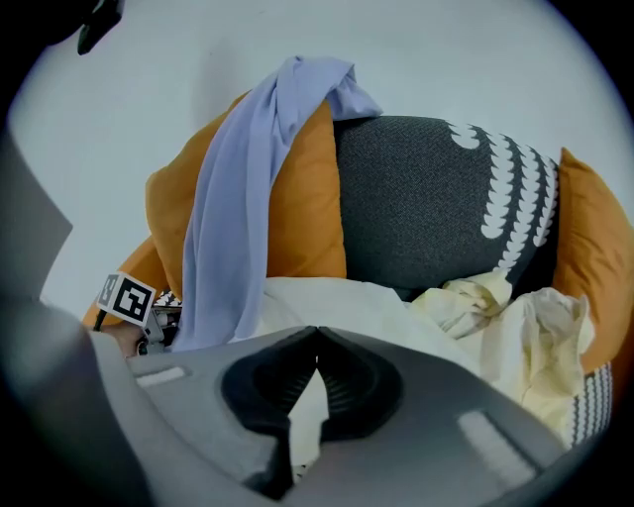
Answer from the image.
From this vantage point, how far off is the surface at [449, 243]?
7.4 inches
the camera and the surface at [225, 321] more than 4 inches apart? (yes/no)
yes
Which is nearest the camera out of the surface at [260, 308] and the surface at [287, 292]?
the surface at [260, 308]
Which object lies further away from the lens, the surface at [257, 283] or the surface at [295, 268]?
the surface at [295, 268]
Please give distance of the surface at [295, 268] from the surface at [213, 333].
5.4 inches
